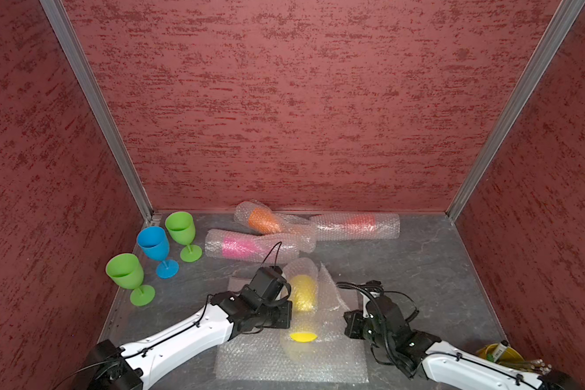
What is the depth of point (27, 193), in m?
0.69
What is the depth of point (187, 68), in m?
0.85
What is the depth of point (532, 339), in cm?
87.7
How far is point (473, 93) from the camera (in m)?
0.91
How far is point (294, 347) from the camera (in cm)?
80.5
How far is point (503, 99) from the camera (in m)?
0.93
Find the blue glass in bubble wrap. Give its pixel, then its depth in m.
(154, 240), 0.974 m
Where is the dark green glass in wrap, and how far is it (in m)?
(181, 225), 1.028 m
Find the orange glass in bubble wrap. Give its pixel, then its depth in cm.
(256, 216), 111.0 cm
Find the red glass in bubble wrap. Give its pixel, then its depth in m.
(325, 226), 1.089 m
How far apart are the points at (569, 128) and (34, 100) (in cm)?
123.7
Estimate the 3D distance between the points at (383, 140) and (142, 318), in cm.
93.1
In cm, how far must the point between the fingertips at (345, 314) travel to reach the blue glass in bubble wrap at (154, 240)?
60.7
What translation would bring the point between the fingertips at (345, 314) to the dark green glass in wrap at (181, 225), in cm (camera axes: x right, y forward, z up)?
-50.0, 15.2, 25.1
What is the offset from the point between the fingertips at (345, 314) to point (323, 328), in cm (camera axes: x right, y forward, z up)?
-6.2, -3.2, -3.1
